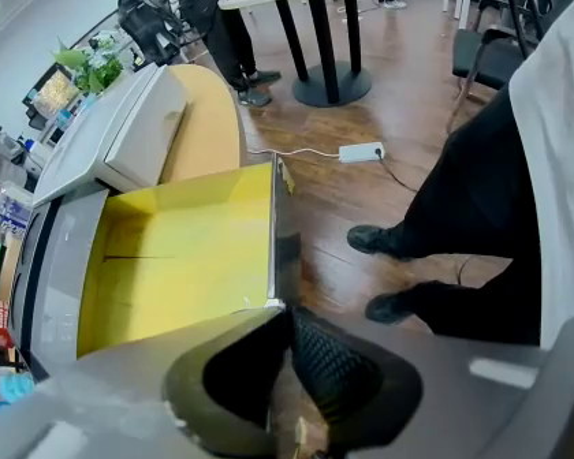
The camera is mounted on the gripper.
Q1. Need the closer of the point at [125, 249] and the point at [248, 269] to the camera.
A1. It's the point at [248, 269].

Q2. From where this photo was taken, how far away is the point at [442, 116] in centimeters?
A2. I'd estimate 92.7 centimeters.

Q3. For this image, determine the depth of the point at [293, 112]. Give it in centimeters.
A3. Estimated at 121.8 centimeters.

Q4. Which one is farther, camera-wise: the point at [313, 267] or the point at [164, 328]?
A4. The point at [313, 267] is the farther one.

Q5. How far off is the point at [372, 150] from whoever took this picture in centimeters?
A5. Depth: 97.0 centimeters.

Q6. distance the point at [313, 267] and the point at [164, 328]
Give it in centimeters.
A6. Roughly 75.7 centimeters.

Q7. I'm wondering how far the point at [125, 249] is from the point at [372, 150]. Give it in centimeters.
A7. roughly 108.1 centimeters

